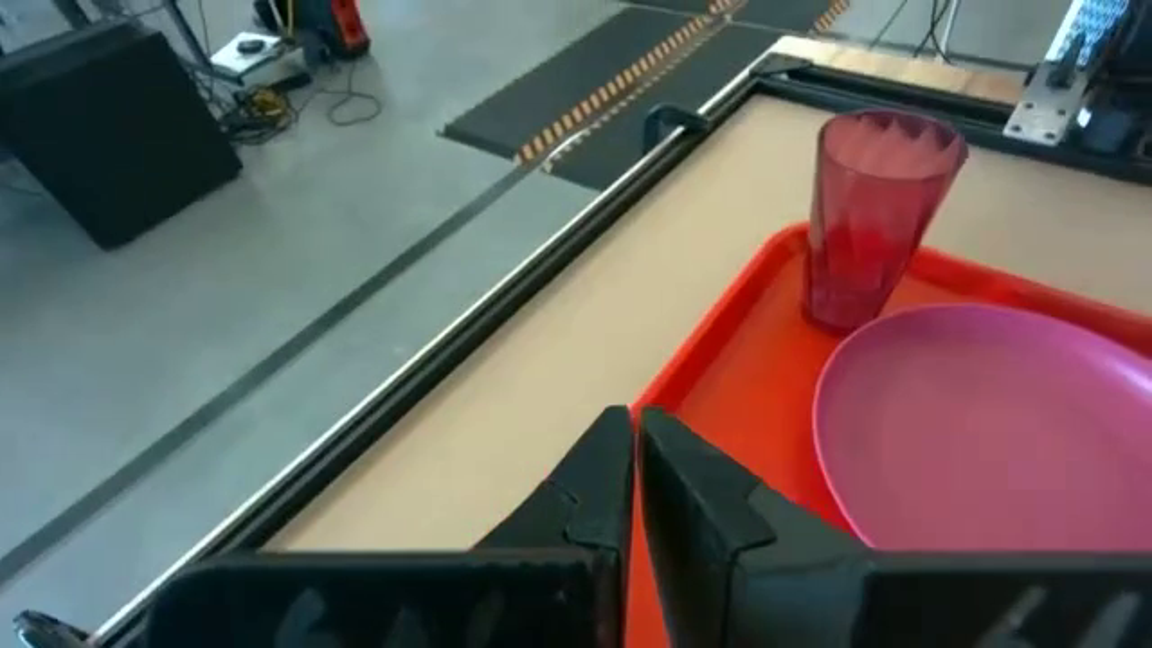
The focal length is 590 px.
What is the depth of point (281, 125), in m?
2.853
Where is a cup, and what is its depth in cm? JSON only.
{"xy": [890, 153], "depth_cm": 41.3}
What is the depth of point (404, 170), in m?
2.454
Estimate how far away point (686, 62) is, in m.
2.867
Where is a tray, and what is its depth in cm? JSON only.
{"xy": [733, 384], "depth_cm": 47.1}
